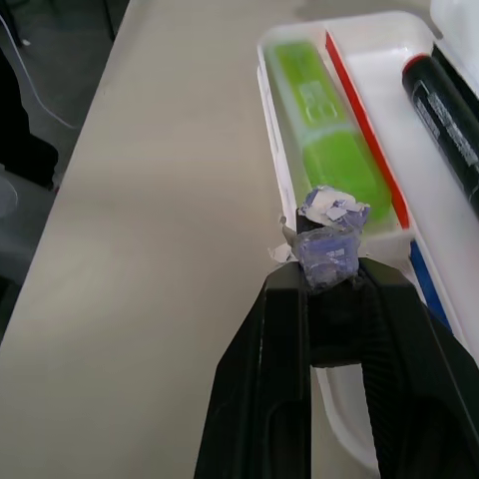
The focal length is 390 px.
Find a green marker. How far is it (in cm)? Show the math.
Position in the image: (338, 160)
Edges: (297, 146), (351, 120)
Size in the image = sqrt((351 - 297)^2 + (146 - 120)^2) = 60 px
Actual size: about 2.5 cm
Distance from the camera = focal length * actual size / size in the image = 390 * 2.5 / 60 = 16.2 cm
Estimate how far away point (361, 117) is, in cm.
17.1
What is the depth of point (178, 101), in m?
0.212
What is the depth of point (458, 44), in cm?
18.9
